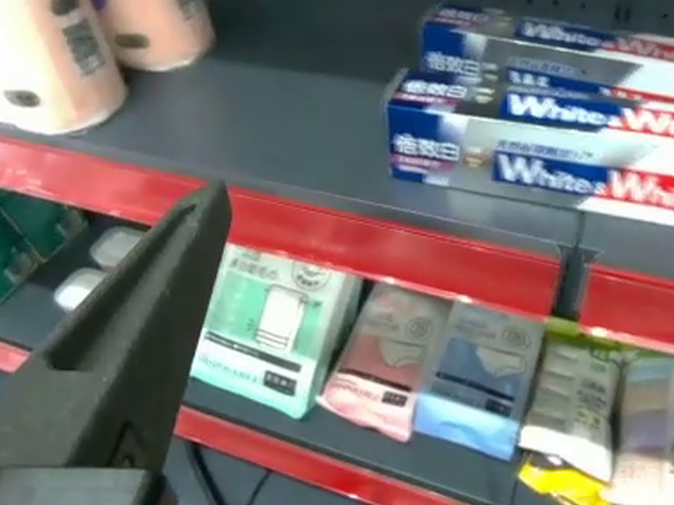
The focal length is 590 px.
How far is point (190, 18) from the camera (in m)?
0.48
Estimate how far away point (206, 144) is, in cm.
41.3
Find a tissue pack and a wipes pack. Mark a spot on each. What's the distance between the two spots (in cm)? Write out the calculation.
Tissue pack: pixel (369, 390), depth: about 69.9 cm
Wipes pack: pixel (485, 362), depth: about 70.6 cm
Difference across the image: about 14.1 cm
Depth difference = 70.6 - 69.9 = 0.7 cm
Total distance = sqrt(difference across the image^2 + depth difference^2) = sqrt(14.1^2 + 0.7^2) = 14.1 cm
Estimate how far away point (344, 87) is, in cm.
46.7
